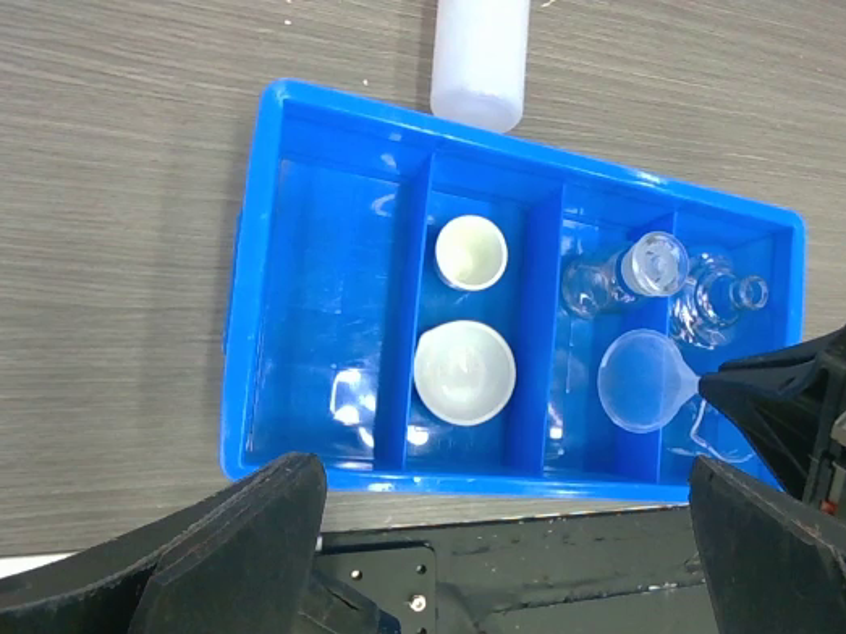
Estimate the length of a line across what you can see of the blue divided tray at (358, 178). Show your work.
Real size ≈ 19.4 cm
Edge pixels: (493, 494), (535, 144)
Size in the image = √((535 − 493)² + (494 − 144)²) = 353 px
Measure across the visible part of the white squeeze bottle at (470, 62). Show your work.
Real size ≈ 5.6 cm
Edge pixels: (434, 60), (525, 67)
Size in the image = √((525 − 434)² + (67 − 60)²) = 91 px
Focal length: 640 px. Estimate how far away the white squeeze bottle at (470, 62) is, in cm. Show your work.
Distance from the camera = focal length × real size ÷ size in the image = 640 × 5.6 ÷ 91 = 39.4 cm
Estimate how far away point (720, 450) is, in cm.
44.6
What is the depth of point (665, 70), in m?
0.49
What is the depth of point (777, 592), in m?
0.10
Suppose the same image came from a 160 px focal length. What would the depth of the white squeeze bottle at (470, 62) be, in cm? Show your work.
Distance from the camera = focal length × real size ÷ size in the image = 160 × 5.6 ÷ 91 = 9.8 cm
